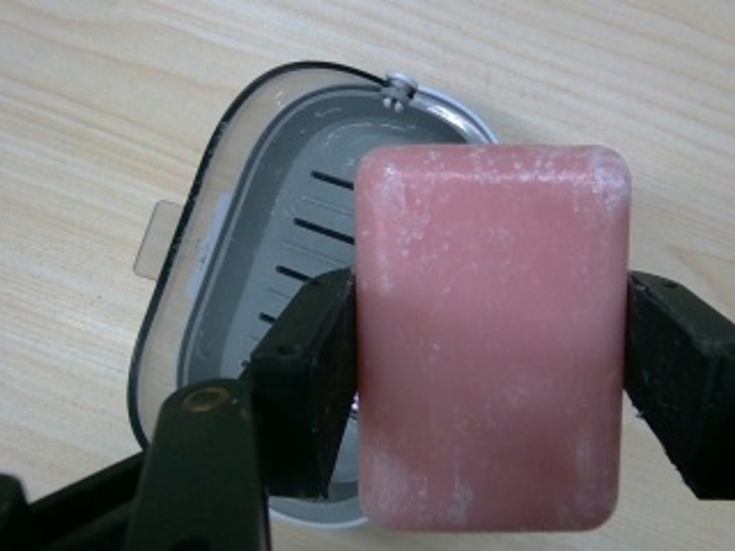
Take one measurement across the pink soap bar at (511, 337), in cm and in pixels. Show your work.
Physical size ≈ 4.4 cm
Endpoints: (359, 337), (623, 337)
Size in the image = 623 - 359 = 264 px
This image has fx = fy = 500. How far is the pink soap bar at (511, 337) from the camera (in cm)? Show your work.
Depth = focal length × physical size / size in the image = 500 × 4.4 / 264 = 8.3 cm
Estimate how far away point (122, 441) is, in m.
0.19
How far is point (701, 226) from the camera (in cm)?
19.2
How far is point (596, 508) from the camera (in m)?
0.08
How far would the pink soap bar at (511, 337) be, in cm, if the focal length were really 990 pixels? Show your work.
Depth = focal length × physical size / size in the image = 990 × 4.4 / 264 = 16.5 cm
